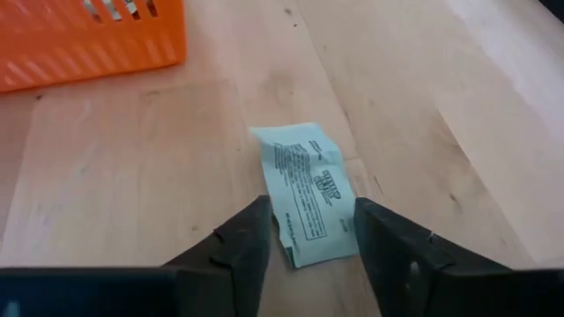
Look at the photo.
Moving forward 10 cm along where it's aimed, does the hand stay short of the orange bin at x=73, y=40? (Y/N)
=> N
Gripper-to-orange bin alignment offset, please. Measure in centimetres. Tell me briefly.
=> Shift it 11.0 cm to the left and 6.2 cm up.
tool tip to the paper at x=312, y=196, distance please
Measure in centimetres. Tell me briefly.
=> Around 1.1 cm, I'd say.
